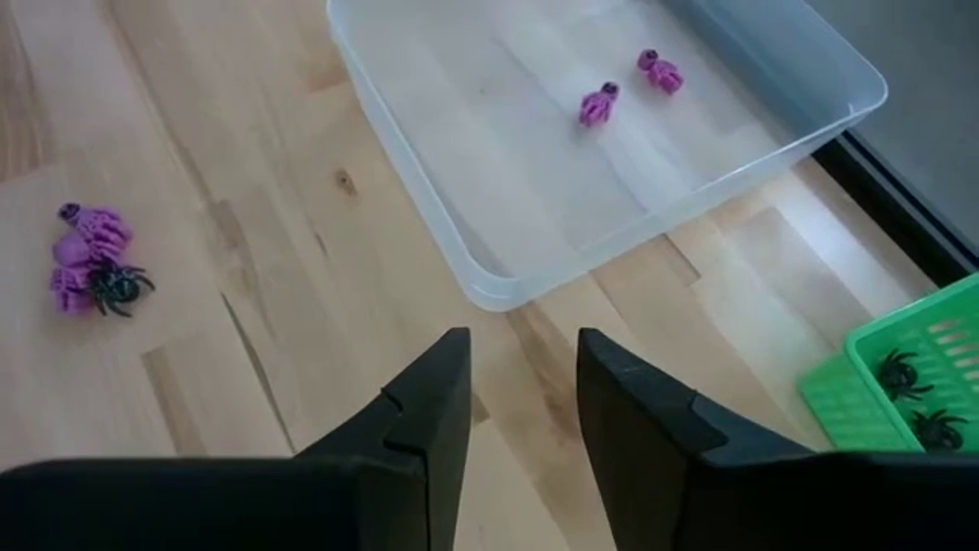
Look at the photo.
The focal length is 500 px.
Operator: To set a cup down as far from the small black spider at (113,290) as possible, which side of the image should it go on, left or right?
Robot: right
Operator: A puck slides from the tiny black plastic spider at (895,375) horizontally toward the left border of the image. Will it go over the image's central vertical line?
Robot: yes
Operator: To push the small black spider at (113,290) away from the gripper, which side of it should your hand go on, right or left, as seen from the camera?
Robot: right
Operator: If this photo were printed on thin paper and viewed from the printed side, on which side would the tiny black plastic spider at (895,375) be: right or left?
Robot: right
